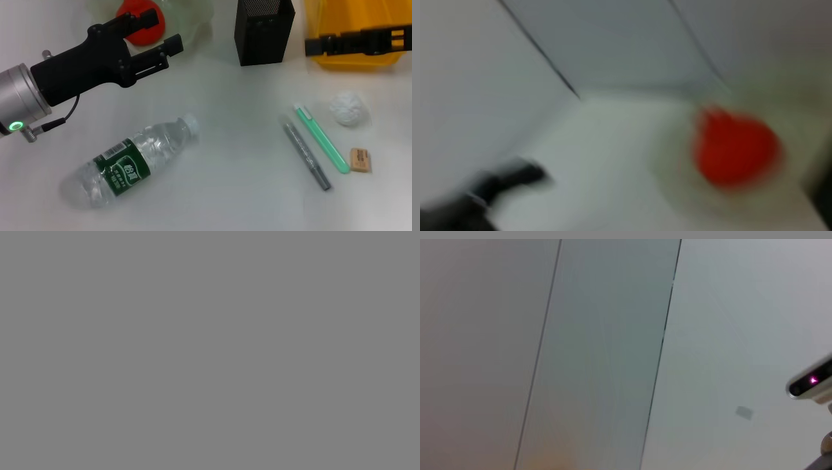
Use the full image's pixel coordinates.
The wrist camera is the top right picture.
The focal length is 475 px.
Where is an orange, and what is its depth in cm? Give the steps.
Pixel: (735, 149)
Endpoints: (727, 188), (746, 115)
Size in the image = √((746 - 727)² + (188 - 115)²) = 75 px
Physical size ≈ 7.5 cm
Distance from the camera = focal length · physical size / size in the image = 475 · 7.5 / 75 = 47.5 cm
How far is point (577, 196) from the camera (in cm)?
64.6
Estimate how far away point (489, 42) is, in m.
0.918
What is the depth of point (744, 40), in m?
0.560
